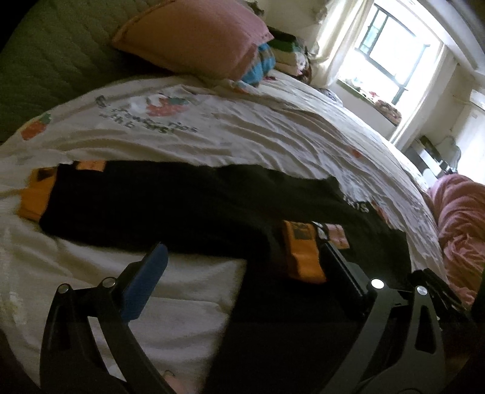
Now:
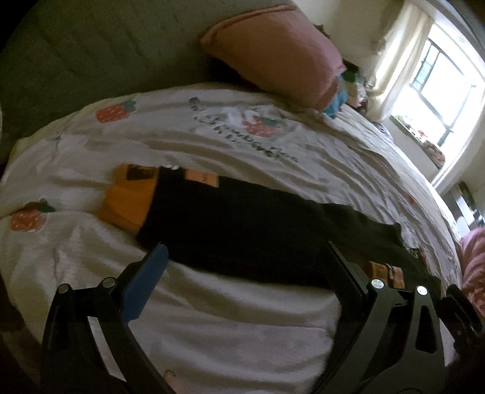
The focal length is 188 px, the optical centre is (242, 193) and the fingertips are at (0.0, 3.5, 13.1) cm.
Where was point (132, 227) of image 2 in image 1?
[37, 217]
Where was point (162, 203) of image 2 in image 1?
[56, 193]
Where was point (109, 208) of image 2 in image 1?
[24, 207]
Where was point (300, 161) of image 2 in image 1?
[201, 130]
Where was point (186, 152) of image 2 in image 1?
[86, 147]
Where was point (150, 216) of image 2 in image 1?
[49, 206]
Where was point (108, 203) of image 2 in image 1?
[24, 203]
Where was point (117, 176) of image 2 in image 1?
[31, 180]
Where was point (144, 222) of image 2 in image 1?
[44, 212]
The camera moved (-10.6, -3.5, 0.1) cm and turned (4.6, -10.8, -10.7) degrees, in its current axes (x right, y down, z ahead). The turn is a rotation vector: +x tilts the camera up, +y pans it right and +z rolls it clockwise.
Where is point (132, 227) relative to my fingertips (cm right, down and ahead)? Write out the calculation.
Same point in image 1: (37, 217)
Lens distortion: too large to triangulate
Depth by eye ≈ 15.0 cm
Right of the camera ≈ -10.1 cm
Down from the camera ≈ 3.1 cm
Offset = (right, down, depth) − fingertips = (-10.1, 3.1, 15.0) − (0.0, 3.5, 13.1) = (-10.1, -0.4, 1.9) cm
Would the fingertips close on that exact spot? no
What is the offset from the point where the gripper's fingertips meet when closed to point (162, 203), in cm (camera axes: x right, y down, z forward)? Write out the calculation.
Same point in image 1: (56, 193)
Lens distortion: too large to triangulate
Depth by eye ≈ 17.8 cm
Right of the camera ≈ -8.1 cm
Down from the camera ≈ 1.0 cm
Offset = (right, down, depth) − fingertips = (-8.1, 1.0, 17.8) − (0.0, 3.5, 13.1) = (-8.1, -2.5, 4.7) cm
Would the fingertips close on that exact spot? no
